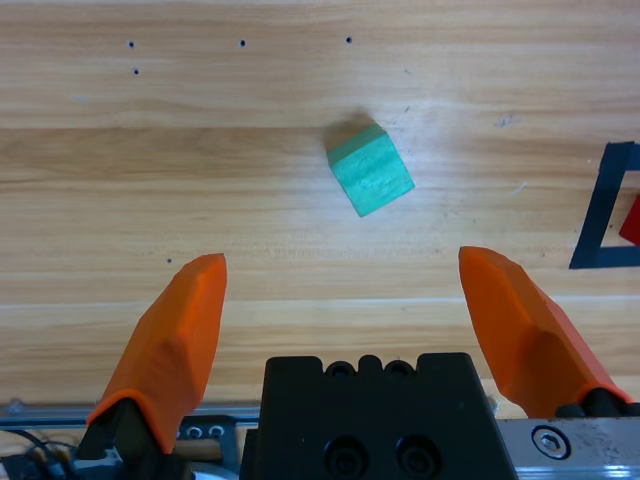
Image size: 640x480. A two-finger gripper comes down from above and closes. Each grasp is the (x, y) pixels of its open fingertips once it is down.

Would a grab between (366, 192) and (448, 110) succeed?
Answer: No

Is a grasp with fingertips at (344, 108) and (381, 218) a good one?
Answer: Yes

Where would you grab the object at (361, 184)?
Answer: [[327, 189], [406, 140]]

